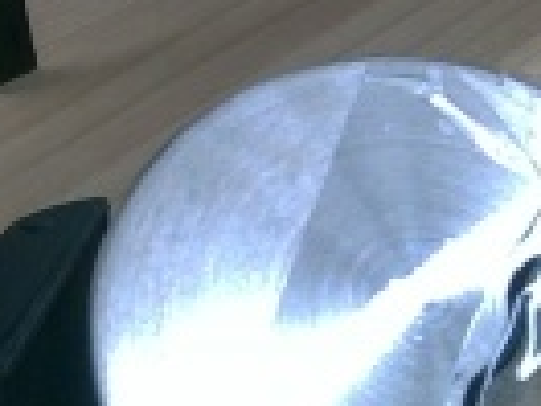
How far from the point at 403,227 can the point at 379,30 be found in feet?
0.950

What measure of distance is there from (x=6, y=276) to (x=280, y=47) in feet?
0.910

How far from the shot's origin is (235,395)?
7.6 centimetres

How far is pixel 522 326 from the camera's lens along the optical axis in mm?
76

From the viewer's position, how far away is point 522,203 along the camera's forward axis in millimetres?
81

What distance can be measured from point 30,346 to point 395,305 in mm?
32

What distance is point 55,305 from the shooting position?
0.083 metres

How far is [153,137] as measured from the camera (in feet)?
1.071

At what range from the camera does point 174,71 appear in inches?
13.59

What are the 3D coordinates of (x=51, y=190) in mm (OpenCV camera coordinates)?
(-77, -4, 312)

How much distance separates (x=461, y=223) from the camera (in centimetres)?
8.0

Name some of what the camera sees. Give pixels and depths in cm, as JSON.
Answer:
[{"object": "shiny silver lid", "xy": [370, 330], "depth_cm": 7.7}]

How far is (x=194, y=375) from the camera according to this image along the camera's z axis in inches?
3.02

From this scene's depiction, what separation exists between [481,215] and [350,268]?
13 millimetres

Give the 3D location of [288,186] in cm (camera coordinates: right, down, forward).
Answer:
(0.2, -0.2, 8.4)
